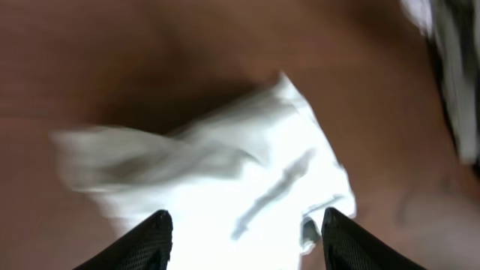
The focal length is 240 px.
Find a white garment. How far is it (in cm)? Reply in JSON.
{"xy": [244, 176], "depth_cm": 19.0}
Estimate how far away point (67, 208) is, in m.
0.212
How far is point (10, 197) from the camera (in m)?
0.201
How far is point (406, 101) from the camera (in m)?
0.347
